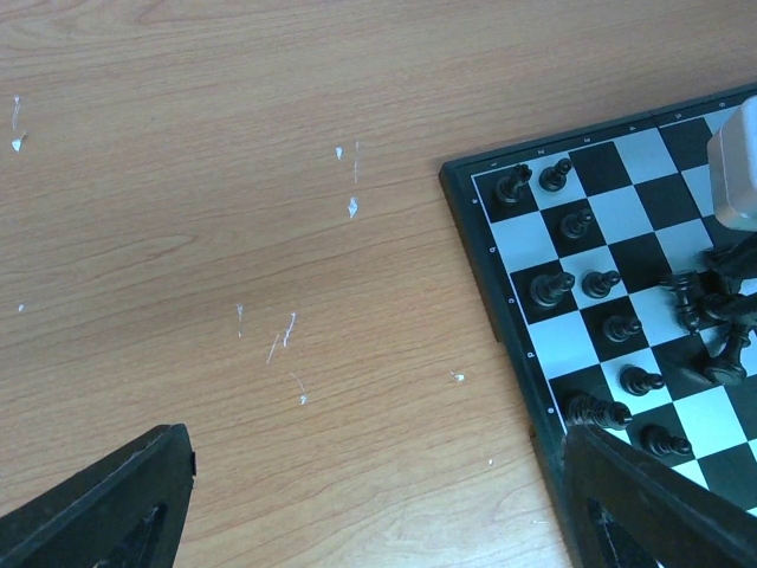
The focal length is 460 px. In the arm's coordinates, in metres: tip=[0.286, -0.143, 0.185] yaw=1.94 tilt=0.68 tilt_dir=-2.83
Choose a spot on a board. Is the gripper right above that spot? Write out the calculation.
Board: pixel (640, 174)
Where the gripper would land: (363, 420)
Gap right in the picture: about 0.171 m
Gap up in the picture: about 0.146 m
Picture right, in the arm's axes = (cos(yaw), sin(yaw)) = (cos(1.94), sin(1.94)) = (-0.361, 0.933)
Picture up, in the arm's axes = (-sin(yaw), cos(yaw)) = (-0.933, -0.361)
Move = gap right * picture right + gap up * picture up = 0.171 * (-0.361, 0.933) + 0.146 * (-0.933, -0.361) = (-0.198, 0.107) m
New position = tip + move = (0.286, -0.143) + (-0.198, 0.107) = (0.088, -0.036) m
Length of the move = sqrt((-0.198)^2 + 0.107^2) = 0.225 m
Lined up (within 0.02 m)? 0.225 >= 0.02, so no
